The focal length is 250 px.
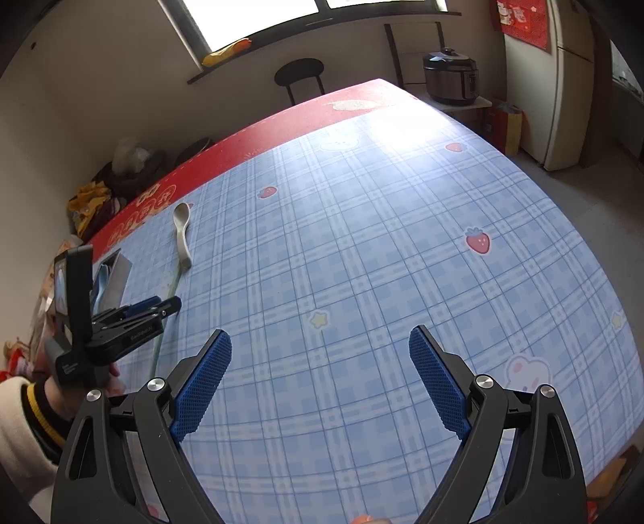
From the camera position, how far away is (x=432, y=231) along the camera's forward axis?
0.703ft

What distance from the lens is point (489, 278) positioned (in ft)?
0.562

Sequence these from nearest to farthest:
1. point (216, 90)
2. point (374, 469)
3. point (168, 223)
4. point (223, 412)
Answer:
point (374, 469)
point (223, 412)
point (168, 223)
point (216, 90)

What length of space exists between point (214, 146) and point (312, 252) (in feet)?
1.636

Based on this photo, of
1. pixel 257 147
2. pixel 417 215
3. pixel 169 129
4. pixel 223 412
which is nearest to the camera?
pixel 223 412

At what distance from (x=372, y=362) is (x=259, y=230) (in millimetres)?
200

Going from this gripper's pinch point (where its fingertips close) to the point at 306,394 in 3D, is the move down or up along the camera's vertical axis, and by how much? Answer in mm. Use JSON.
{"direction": "down", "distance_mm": 61}

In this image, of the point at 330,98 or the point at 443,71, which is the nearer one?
the point at 330,98

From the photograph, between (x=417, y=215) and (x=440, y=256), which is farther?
(x=417, y=215)

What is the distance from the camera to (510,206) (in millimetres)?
196

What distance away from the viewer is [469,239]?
0.196 m

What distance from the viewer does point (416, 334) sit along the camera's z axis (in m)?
0.103

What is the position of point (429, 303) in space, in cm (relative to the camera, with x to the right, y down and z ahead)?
(8.8, 2.8, 18.1)

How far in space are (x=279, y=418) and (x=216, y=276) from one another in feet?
0.580

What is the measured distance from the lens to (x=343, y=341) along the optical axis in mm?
189

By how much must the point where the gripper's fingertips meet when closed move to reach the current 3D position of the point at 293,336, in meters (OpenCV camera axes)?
(-0.022, 0.022, 0.076)

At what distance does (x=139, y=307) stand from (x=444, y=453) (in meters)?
0.338

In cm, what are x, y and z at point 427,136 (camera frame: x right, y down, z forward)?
(15.8, -18.9, 29.7)

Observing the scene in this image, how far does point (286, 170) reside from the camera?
1.148 feet

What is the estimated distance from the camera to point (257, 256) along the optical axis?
27.1 cm

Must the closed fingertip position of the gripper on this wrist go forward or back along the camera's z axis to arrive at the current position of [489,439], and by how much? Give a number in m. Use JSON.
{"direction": "back", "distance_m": 0.088}

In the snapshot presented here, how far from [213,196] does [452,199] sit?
14.18 inches

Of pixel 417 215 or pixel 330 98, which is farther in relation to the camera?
pixel 330 98

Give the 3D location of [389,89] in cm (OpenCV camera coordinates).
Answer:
(15.8, -39.2, 43.0)

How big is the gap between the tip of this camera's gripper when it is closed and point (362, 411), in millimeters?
77

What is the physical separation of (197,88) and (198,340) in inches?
49.60

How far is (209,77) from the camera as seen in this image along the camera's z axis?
2.841 ft
